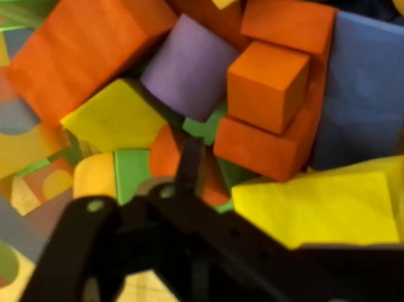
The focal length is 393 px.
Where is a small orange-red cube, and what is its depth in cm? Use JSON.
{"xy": [268, 87], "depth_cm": 15.0}
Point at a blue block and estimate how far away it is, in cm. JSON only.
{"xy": [372, 93], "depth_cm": 15.9}
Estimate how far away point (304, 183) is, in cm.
16.0
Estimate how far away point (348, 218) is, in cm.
15.4
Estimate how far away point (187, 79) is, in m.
0.177
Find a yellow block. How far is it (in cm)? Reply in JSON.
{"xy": [315, 205], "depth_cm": 15.9}
